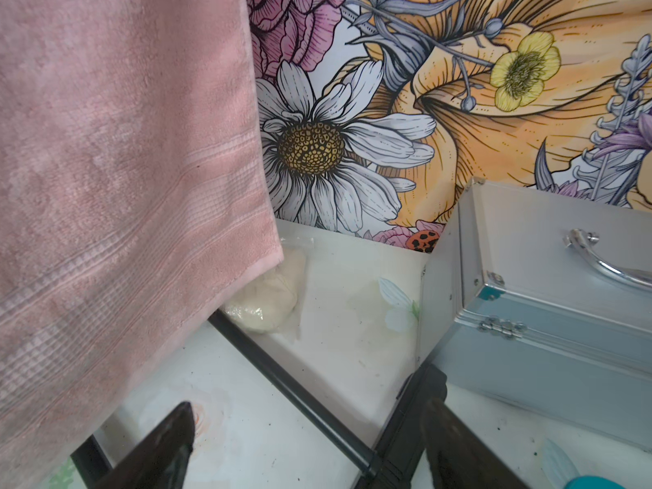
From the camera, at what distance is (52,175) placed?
120 millimetres

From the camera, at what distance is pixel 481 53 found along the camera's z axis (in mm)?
305

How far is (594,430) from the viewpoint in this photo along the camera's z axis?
30.6 cm

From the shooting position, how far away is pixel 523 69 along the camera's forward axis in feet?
1.006

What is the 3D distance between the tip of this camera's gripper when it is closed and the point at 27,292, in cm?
14.4

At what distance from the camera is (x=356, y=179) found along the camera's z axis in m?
0.434

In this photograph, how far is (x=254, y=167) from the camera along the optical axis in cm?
27.3

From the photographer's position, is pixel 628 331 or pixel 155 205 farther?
pixel 628 331

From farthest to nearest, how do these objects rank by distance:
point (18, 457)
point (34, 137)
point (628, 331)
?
point (628, 331)
point (18, 457)
point (34, 137)

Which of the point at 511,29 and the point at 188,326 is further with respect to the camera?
the point at 511,29

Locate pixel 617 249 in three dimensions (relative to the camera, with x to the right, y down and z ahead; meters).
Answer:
(0.256, 0.004, 0.260)

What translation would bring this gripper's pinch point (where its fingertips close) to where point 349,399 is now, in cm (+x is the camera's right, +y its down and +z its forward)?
(3.1, 10.9, 21.1)

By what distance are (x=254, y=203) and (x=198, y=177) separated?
0.068m

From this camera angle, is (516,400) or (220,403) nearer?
(220,403)

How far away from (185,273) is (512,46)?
1.257ft

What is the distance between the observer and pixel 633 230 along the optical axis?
0.914 feet

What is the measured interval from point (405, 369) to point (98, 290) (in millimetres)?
316

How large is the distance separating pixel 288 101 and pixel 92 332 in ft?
1.106

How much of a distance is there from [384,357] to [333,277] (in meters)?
0.129

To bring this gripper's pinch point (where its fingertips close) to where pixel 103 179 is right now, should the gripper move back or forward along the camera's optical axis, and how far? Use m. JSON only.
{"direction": "forward", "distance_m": 0.046}

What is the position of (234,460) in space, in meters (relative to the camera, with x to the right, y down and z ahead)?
(-0.090, 0.198, 0.255)

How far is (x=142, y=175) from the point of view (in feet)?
0.526

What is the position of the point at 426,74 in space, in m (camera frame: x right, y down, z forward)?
(0.113, -0.179, 0.327)

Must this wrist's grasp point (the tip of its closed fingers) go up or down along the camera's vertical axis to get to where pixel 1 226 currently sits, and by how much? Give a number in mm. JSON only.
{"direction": "up", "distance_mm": 62}

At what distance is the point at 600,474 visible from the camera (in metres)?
0.286

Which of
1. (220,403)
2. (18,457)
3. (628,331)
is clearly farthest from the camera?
(220,403)

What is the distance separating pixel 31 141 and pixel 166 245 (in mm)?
106
